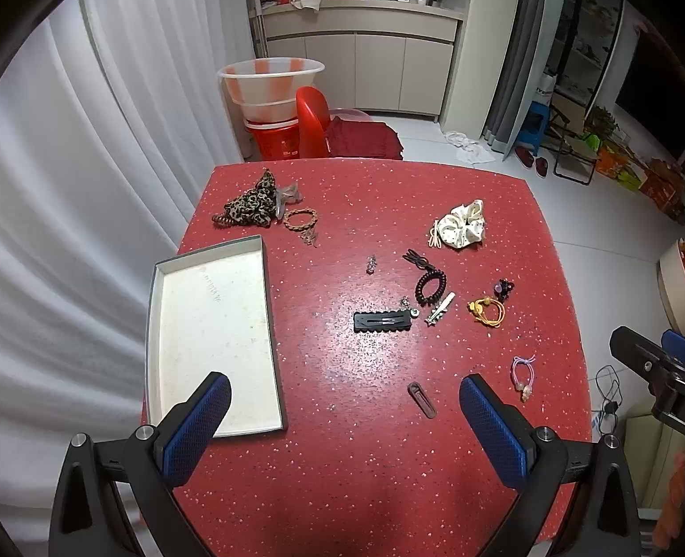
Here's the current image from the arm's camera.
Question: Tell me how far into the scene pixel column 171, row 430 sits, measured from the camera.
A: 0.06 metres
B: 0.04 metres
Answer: A

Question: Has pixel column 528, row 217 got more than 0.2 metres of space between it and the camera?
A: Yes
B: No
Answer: A

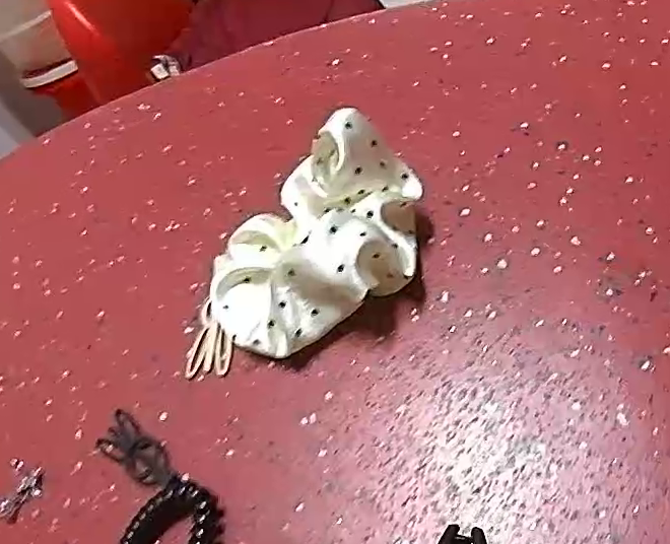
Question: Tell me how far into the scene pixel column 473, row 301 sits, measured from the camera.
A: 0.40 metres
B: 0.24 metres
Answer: B

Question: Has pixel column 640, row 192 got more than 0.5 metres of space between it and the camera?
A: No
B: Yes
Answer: A

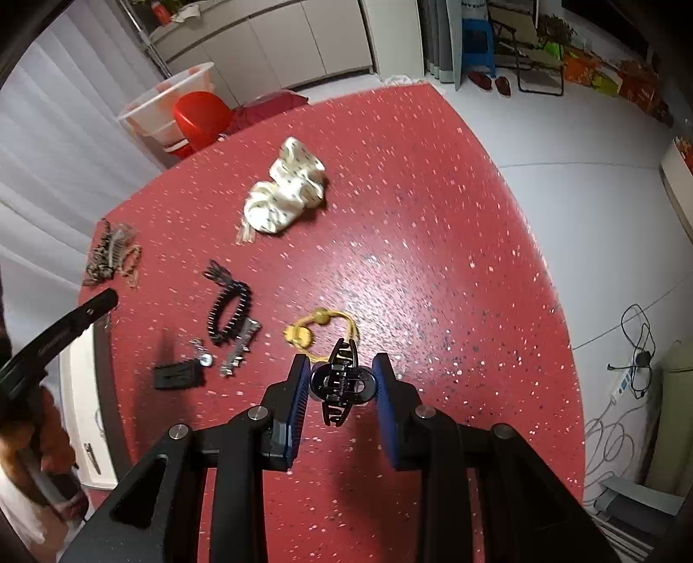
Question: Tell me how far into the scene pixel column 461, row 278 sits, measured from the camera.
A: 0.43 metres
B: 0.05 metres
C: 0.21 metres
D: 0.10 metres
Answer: C

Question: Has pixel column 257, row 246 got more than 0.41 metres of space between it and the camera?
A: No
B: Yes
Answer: A

